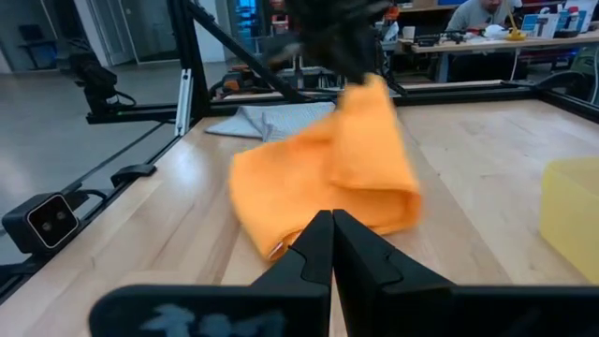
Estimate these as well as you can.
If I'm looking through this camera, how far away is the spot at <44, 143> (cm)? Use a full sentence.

Relative to the camera, the spot at <44, 143> sits at a depth of 257.2cm.

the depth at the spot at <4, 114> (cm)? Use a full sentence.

In this image, the depth of the spot at <4, 114> is roughly 345.7cm.

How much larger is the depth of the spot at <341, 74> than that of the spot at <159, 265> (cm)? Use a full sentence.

The depth of the spot at <341, 74> minus the depth of the spot at <159, 265> comes out to 6.6cm.

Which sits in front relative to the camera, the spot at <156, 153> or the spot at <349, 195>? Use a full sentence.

Between the spot at <156, 153> and the spot at <349, 195>, the lens is nearest to the spot at <349, 195>.

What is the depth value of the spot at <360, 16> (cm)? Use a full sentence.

Relative to the camera, the spot at <360, 16> sits at a depth of 34.4cm.

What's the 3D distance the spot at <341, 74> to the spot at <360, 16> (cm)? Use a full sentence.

Taking depth into account, the spot at <341, 74> and the spot at <360, 16> are 6.8cm apart.

